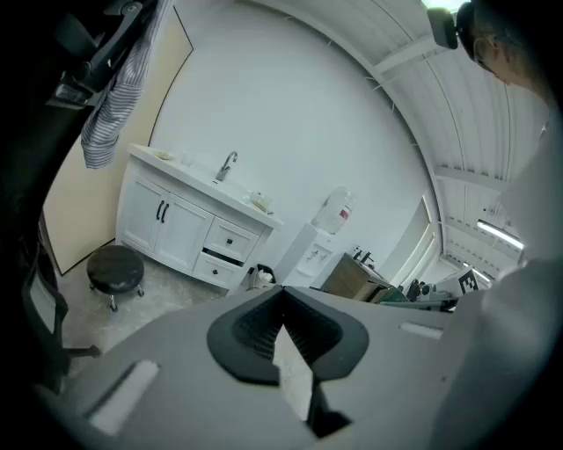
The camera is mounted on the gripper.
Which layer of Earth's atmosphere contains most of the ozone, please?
The stratosphere
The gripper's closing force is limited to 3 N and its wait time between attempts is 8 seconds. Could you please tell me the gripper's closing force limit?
The closing force is limited to 3 N.
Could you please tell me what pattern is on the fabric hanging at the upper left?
The fabric has a striped pattern.
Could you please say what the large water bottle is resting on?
The large water bottle is on top of a white water dispenser.
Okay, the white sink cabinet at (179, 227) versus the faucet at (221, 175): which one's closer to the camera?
white sink cabinet
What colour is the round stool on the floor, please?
The round stool is black.
